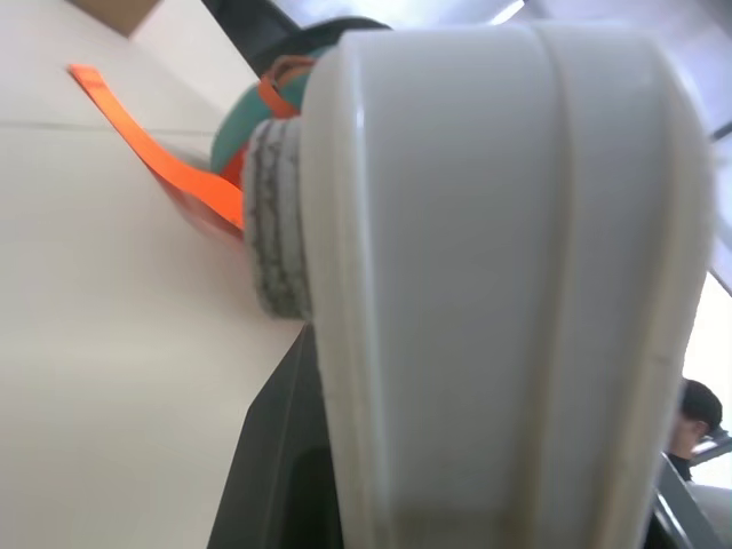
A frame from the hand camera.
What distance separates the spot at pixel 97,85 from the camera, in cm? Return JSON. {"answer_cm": 29}
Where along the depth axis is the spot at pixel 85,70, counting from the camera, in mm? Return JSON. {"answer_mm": 292}
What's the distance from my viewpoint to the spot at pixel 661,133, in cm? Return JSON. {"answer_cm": 4}
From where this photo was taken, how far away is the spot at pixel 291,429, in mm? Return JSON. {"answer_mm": 59}
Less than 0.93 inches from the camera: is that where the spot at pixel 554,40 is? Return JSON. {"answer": false}
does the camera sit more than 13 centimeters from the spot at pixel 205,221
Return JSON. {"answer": true}
